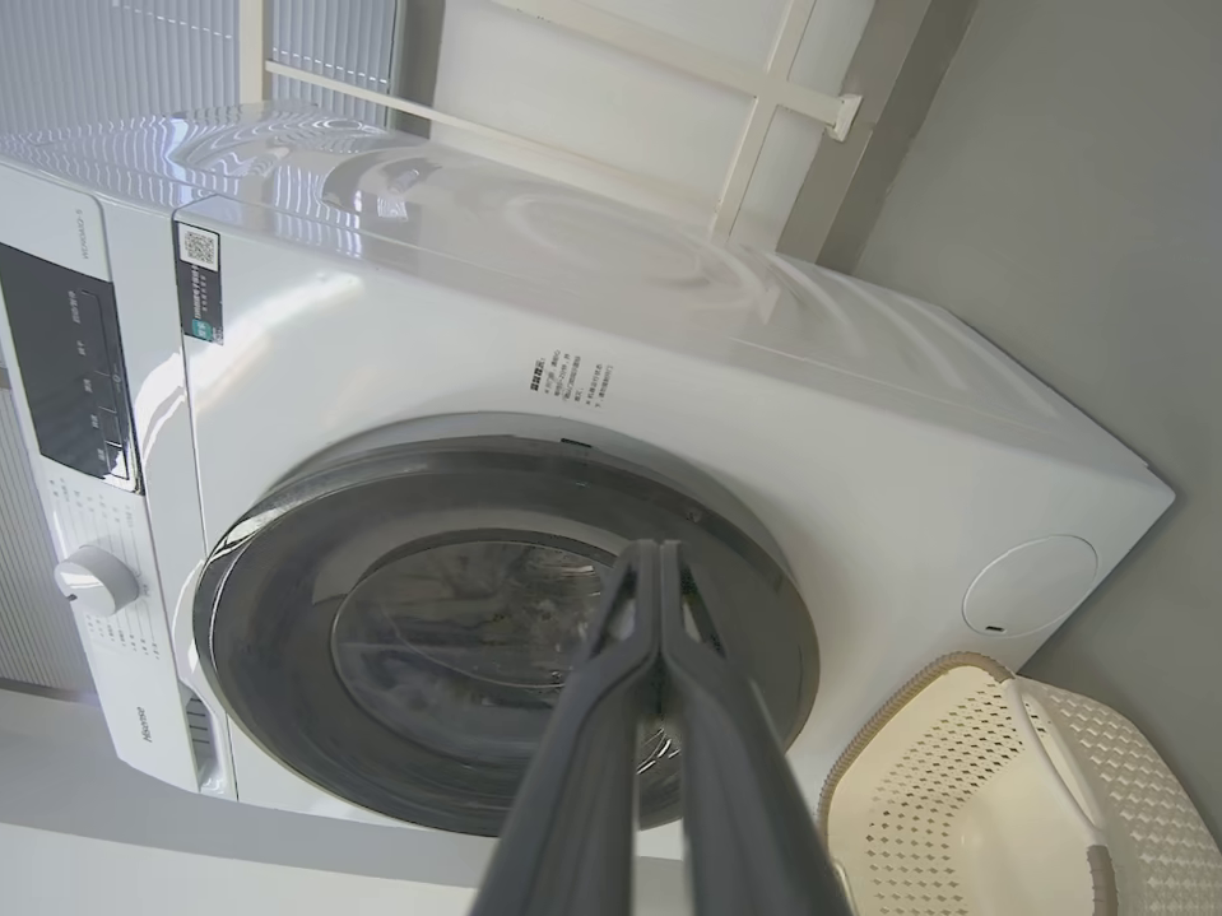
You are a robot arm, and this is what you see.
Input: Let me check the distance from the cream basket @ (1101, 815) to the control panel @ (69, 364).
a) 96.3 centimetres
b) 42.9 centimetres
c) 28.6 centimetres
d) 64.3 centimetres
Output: d)
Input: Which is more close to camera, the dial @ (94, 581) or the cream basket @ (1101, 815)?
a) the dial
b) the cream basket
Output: b)
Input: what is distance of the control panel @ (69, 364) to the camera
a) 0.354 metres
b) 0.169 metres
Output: a)
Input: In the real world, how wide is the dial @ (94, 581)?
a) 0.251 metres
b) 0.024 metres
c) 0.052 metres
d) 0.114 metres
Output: c)
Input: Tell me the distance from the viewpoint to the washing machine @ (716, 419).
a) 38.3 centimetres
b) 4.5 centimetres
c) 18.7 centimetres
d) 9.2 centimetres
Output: a)
